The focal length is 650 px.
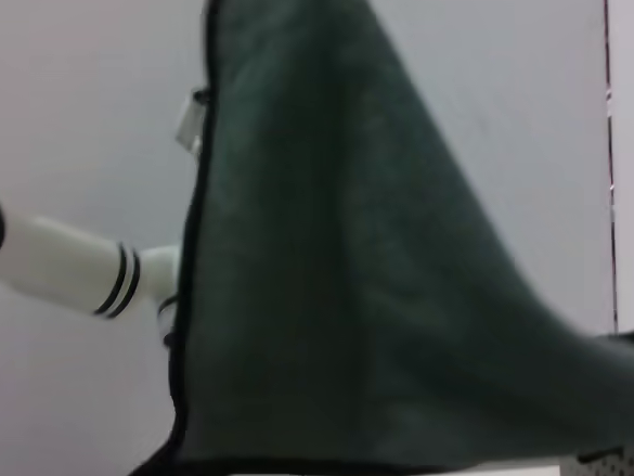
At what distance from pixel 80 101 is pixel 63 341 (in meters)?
0.28

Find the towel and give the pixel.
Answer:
(328,284)

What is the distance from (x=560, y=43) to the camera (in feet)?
2.70

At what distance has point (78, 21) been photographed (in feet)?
2.51

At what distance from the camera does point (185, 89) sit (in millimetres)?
786

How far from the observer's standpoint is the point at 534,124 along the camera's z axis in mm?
833

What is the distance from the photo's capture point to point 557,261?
0.85m

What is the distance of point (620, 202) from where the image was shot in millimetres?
819

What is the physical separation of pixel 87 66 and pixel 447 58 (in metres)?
0.43

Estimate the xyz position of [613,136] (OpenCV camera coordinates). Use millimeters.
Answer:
(366, -126, 818)

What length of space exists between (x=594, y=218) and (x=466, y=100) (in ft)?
0.73

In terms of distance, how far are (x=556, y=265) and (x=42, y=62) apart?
67.3cm

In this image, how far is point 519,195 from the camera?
841 mm

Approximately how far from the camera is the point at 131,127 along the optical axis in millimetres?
779

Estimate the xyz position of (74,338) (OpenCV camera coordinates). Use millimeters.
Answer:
(-288, 120, 782)
